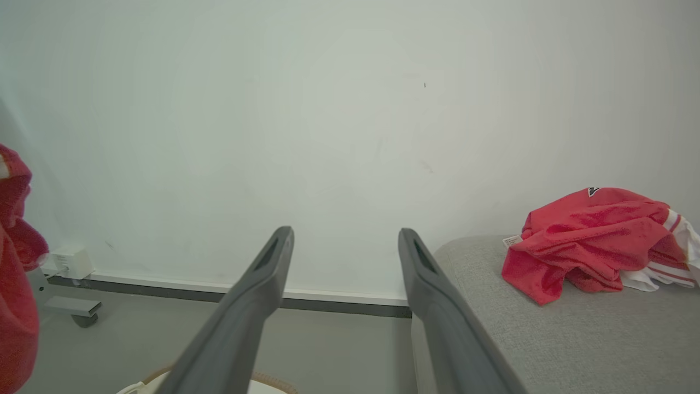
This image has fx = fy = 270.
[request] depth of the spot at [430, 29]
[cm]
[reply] ~47.5 cm
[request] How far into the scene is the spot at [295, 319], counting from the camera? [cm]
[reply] ~76.0 cm
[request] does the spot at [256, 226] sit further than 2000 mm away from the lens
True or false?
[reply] False
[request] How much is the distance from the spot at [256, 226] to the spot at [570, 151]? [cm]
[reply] ~73.0 cm
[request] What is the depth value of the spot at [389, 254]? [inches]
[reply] ~26.7 in
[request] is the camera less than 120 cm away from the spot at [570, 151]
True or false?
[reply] True
